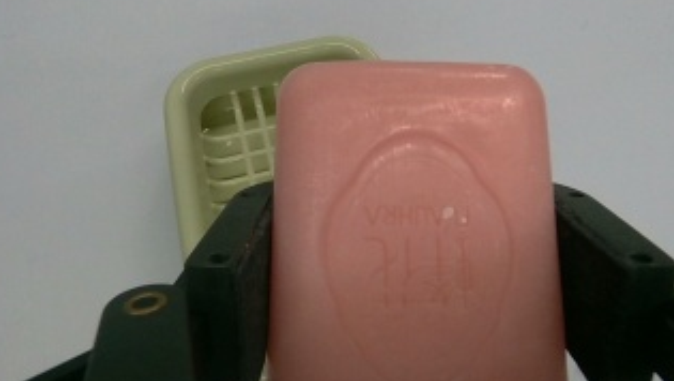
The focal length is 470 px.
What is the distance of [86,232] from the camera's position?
192 millimetres

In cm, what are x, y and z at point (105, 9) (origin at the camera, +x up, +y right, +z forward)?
(8.9, -11.3, 23.2)

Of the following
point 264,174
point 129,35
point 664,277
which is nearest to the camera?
point 664,277

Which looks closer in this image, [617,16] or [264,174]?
[264,174]

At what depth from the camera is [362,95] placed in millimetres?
83

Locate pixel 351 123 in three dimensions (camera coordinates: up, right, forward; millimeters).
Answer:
(12, 3, 82)

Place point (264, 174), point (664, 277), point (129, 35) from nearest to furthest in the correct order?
point (664, 277) → point (264, 174) → point (129, 35)

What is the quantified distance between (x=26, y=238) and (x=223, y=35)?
0.402 ft

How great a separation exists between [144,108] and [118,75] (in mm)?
22

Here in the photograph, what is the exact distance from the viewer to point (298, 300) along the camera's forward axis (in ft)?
0.258

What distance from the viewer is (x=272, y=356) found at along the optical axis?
80mm

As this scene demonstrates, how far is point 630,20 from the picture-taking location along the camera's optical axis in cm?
23.0

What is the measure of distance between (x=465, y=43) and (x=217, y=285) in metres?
0.195

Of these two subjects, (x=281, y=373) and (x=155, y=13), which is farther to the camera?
(x=155, y=13)

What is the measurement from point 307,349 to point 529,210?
0.148ft

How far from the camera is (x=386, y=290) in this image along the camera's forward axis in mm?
77

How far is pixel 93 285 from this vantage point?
0.184 metres

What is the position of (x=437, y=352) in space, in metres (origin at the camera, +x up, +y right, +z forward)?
(-0.027, 0.017, 0.076)

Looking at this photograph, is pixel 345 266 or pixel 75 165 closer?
pixel 345 266

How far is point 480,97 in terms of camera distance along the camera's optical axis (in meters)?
0.083

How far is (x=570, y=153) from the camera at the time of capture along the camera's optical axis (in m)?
0.204

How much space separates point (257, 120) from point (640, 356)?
15.7cm

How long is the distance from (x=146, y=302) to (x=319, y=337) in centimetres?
2.7
